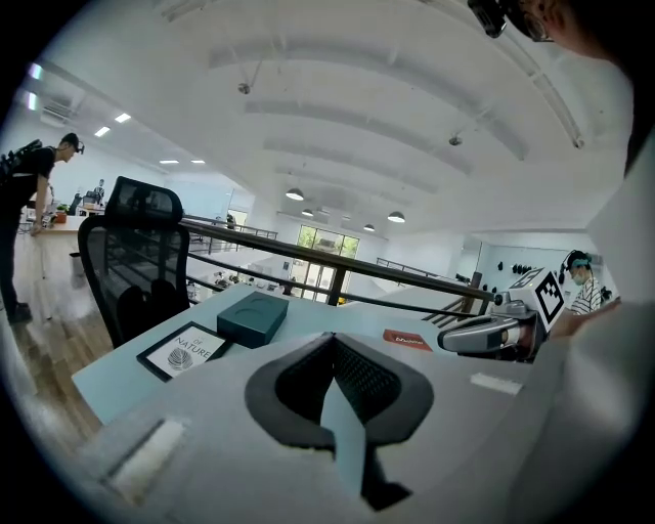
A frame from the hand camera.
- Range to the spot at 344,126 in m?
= 2.79
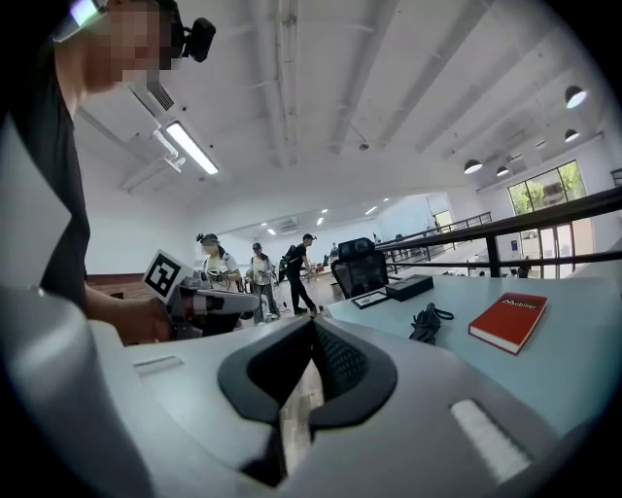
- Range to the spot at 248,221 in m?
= 3.21
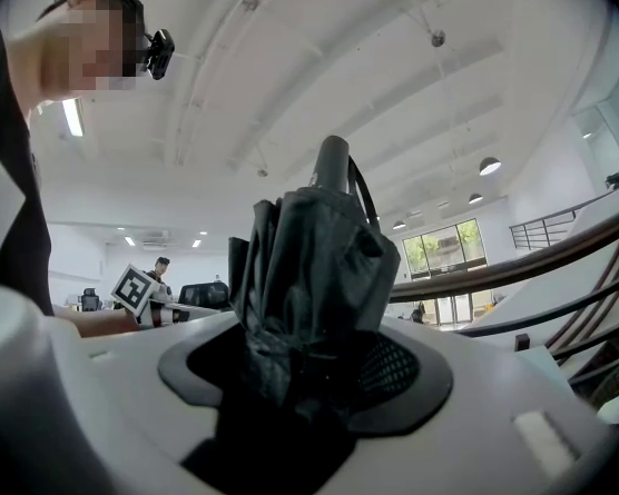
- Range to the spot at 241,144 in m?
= 2.69
